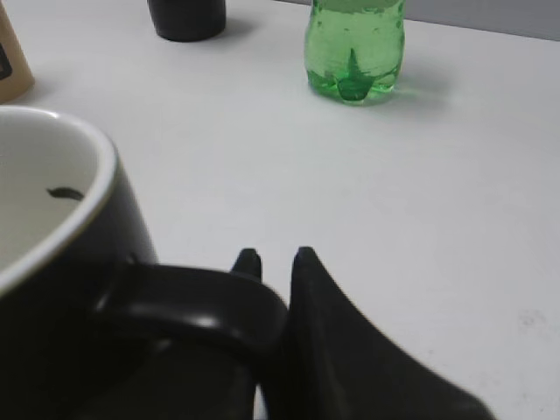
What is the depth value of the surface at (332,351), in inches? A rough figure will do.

Approximately 3 in

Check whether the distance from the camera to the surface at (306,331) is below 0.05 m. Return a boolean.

False

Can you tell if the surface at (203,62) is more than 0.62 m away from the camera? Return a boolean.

False

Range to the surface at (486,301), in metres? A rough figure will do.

Approximately 0.15 m

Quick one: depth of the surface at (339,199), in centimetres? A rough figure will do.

Approximately 19 cm

